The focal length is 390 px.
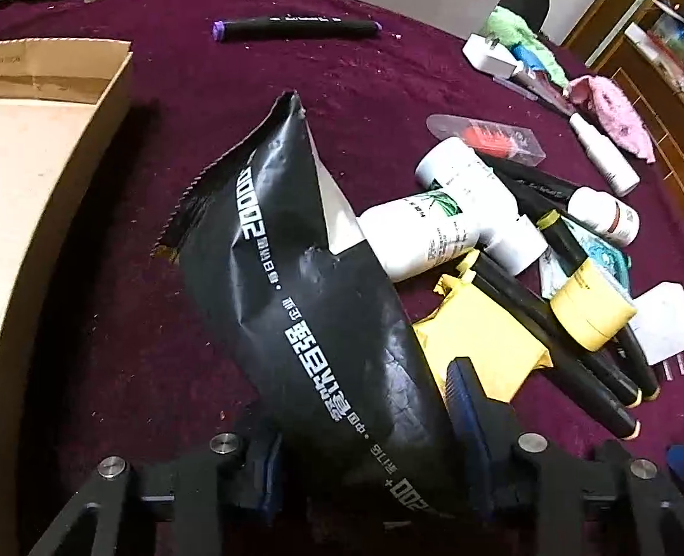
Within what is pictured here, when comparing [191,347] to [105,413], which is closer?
[105,413]

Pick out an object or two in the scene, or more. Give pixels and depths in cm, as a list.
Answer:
- black pouch (304, 287): 8.4 cm

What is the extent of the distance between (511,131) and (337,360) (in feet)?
0.801

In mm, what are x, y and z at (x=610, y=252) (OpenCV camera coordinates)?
(175, -16, 212)

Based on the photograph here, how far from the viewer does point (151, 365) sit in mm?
125

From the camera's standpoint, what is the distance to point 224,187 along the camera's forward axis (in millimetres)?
88

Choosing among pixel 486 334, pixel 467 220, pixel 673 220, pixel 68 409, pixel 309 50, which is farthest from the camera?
pixel 673 220

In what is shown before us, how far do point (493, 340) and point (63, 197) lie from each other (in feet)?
0.573

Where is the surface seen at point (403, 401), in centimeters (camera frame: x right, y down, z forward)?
(1.4, 2.8, 8.4)

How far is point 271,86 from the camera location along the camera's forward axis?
21.4cm

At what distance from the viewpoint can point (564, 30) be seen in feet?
4.158

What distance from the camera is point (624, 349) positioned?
0.186 metres

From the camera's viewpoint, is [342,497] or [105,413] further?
[105,413]

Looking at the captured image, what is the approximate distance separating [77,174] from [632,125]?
548 millimetres

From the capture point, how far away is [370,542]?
0.116 metres

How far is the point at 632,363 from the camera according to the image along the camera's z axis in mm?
184

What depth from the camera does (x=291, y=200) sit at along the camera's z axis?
0.086 metres

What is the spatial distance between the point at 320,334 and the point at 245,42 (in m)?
0.238
